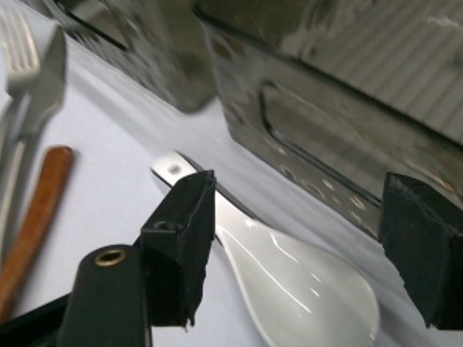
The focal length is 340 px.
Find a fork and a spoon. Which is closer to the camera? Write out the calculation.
Fork: pixel (22, 59), depth: about 24.4 cm
Spoon: pixel (308, 296), depth: about 12.9 cm
Comparison: 12.9 < 24.4
Closer: spoon
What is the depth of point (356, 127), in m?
0.104
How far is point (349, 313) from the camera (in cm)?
12.0
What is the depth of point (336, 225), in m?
0.156
